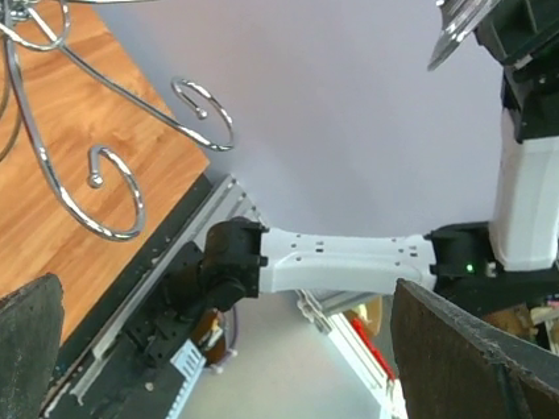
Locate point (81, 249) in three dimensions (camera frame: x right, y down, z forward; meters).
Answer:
(-0.226, 0.046, 0.631)

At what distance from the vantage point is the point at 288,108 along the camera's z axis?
0.898 meters

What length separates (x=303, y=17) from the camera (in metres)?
0.829

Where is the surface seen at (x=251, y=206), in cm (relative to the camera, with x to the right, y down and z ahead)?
(-5.0, -0.5, 98.0)

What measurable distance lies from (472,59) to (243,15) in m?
0.331

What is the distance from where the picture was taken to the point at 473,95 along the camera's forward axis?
82.4cm

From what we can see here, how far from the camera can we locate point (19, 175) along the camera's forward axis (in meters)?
0.601

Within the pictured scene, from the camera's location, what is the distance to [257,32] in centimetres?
85.5

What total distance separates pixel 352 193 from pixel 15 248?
1.793ft

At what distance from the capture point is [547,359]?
95 millimetres

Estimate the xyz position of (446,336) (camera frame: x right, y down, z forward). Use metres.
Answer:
(0.032, 0.025, 0.113)

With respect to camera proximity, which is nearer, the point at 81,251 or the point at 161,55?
the point at 81,251

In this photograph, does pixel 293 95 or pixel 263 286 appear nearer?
pixel 263 286

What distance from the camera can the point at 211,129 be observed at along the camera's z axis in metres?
0.959

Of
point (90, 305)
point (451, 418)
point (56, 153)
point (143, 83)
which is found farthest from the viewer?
point (143, 83)

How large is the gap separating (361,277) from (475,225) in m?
0.141

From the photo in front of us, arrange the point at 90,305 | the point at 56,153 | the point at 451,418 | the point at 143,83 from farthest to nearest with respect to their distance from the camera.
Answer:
the point at 143,83 → the point at 56,153 → the point at 90,305 → the point at 451,418

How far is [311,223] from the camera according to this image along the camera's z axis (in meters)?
0.984

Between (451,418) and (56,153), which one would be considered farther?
(56,153)

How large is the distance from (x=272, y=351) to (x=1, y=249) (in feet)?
1.444

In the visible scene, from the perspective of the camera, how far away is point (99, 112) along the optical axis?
76.1 centimetres

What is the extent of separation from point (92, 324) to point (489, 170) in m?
0.604

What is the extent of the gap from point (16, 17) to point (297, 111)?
0.675 m
